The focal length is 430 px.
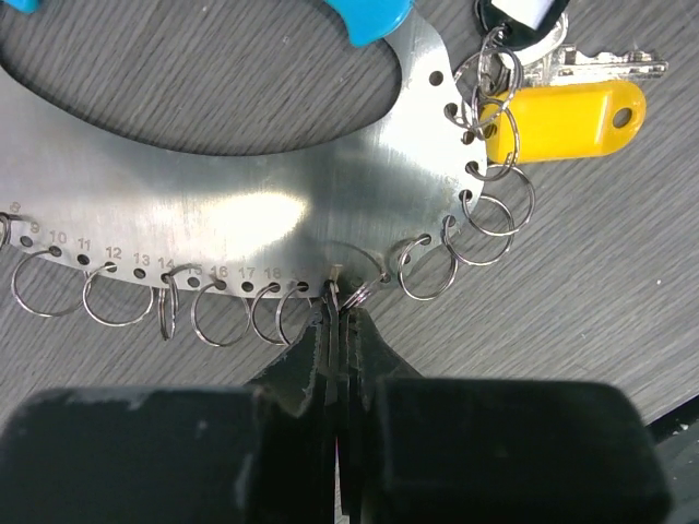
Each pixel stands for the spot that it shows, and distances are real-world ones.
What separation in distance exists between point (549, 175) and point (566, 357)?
7.4cm

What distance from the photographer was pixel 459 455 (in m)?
0.031

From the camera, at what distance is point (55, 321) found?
16.3cm

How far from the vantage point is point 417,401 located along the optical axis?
3.4cm

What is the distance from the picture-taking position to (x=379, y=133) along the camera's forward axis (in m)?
0.129

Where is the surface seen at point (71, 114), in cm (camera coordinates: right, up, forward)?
(-8.6, 4.6, 13.0)

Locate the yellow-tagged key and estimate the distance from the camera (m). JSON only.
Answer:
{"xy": [561, 118], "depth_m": 0.123}

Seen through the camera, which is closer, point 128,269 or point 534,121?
point 534,121

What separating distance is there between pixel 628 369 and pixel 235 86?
0.176 m

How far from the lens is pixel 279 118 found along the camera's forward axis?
0.427ft

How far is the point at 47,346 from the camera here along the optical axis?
168 millimetres

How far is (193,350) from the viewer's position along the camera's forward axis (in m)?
0.168

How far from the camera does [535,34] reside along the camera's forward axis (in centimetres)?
11.5

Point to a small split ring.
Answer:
(359,296)

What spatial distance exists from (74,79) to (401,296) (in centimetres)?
12.4

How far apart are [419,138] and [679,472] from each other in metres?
0.192

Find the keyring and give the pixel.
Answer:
(198, 318)

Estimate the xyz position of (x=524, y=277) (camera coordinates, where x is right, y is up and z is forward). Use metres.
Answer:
(0.062, -0.005, 0.151)

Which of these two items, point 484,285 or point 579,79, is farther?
point 484,285

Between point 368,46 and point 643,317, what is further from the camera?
point 643,317
